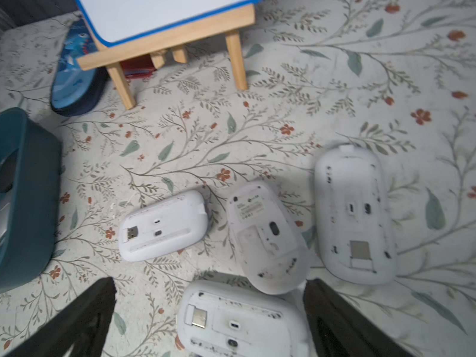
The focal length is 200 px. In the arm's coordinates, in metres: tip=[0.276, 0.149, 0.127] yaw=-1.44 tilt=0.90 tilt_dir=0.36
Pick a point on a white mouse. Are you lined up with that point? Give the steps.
White mouse: pixel (268, 242)
Spot straight below the gripper: (245, 278)
Error right in the picture: about 0.027 m
Error up in the picture: about 0.029 m
Picture right, in the arm's axes = (cos(yaw), sin(yaw)) = (cos(-1.44), sin(-1.44)) = (0.130, -0.991)
Picture up, in the arm's axes = (-sin(yaw), cos(yaw)) = (0.991, 0.130)
Move = error right * picture right + error up * picture up = 0.027 * (0.130, -0.991) + 0.029 * (0.991, 0.130) = (0.032, -0.023) m
New position = tip + move = (0.276, 0.149) + (0.032, -0.023) = (0.308, 0.126) m
Length of the move = sqrt(0.032^2 + (-0.023)^2) = 0.039 m
Lined up (within 0.02 m)? 0.039 >= 0.02, so no
